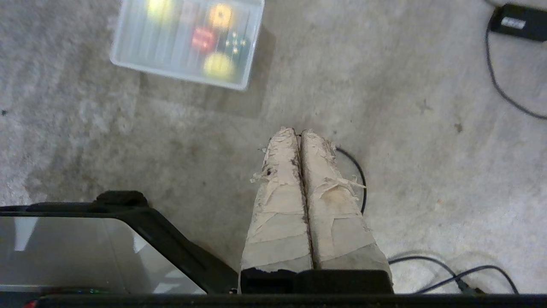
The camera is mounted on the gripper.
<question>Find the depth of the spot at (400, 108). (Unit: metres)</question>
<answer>Roughly 0.572 m from the viewpoint.</answer>
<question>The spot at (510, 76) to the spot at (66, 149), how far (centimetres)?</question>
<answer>About 96.3 cm.</answer>
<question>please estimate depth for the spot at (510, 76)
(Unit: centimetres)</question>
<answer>56.6 cm.</answer>
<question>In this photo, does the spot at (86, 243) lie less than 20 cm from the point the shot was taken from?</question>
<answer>no</answer>
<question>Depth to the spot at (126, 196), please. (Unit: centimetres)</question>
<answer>51.7 cm from the camera.</answer>
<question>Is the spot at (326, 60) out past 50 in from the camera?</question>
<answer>no</answer>
